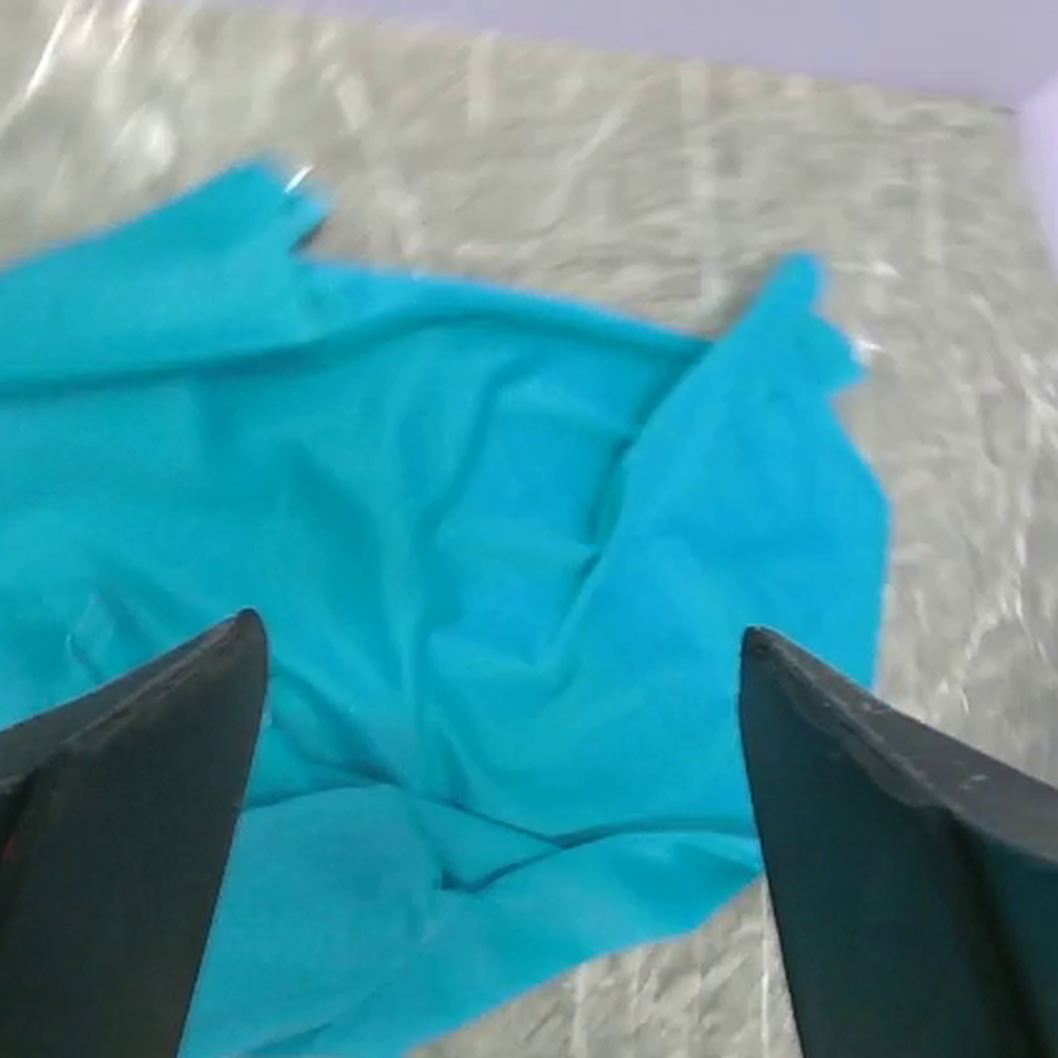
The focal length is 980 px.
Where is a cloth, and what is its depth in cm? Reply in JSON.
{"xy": [505, 517], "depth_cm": 45.3}
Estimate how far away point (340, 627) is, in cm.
39.5
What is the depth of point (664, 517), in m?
0.504
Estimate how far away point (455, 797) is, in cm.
40.6
